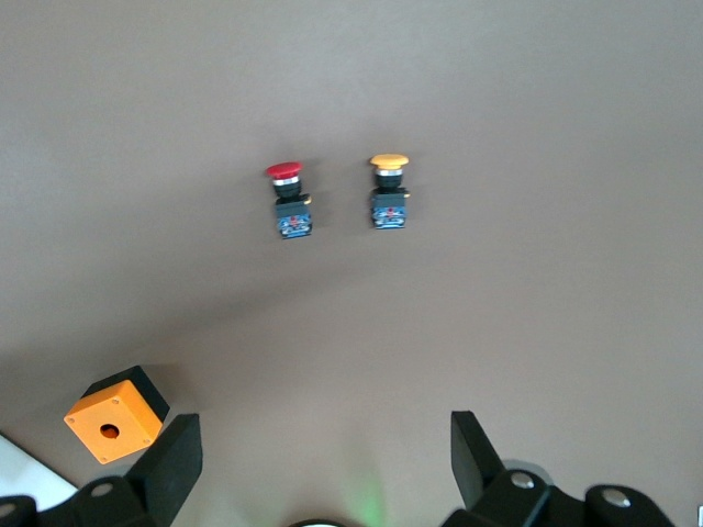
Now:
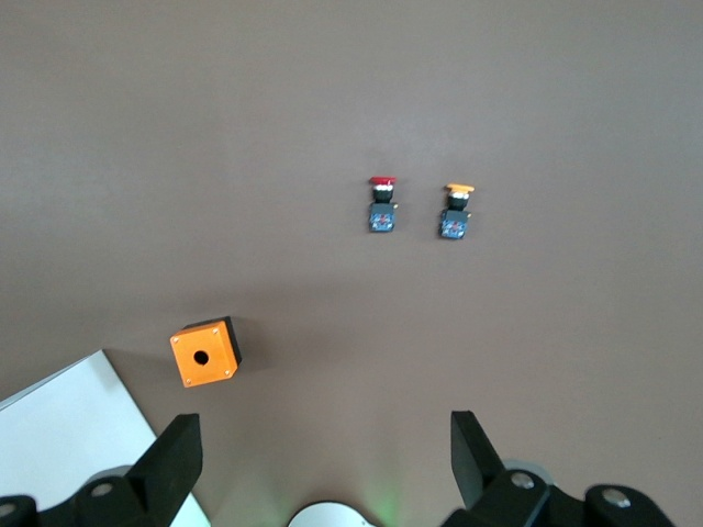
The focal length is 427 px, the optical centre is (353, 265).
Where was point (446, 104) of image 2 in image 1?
[351, 43]
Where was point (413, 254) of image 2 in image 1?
[345, 252]
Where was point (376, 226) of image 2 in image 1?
[287, 233]
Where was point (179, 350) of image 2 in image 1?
[80, 430]
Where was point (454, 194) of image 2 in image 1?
[382, 172]
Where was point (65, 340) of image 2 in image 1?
out of view
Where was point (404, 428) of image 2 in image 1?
[375, 439]
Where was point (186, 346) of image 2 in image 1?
[86, 423]
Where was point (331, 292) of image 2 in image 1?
[253, 316]
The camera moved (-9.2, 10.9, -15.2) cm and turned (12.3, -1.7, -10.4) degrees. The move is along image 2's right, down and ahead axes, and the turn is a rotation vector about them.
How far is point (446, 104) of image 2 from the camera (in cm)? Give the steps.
Match in image 1: (351, 43)
Lens distortion: small
With the camera's turn undone = (351, 43) rotated by (-12.3, 1.7, 10.4) degrees = (392, 153)
Parallax in x = 392 - 446 = -54 px
Pixels from centre = 392 - 353 = 39 px
Depth = (focal length * move right - pixels from centre * move ahead) / parallax = (427 * (-9.2) - 39 * (-15.2)) / (-54) = (-3928.4 - (-592.8)) / (-54) = -3335.6 / (-54) = 61.8 cm
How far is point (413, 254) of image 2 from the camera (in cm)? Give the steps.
Match in image 1: (345, 252)
Lens distortion: small
With the camera's turn undone = (345, 252) rotated by (-12.3, 1.7, 10.4) degrees = (352, 344)
Parallax in y = 344 - 254 = 90 px
Pixels from centre = 344 - 265 = 79 px
Depth = (focal length * move down - pixels from centre * move ahead) / parallax = (427 * 10.9 - 79 * (-15.2)) / 90 = (4654.3 - (-1200.8)) / 90 = 5855.1 / 90 = 65.1 cm
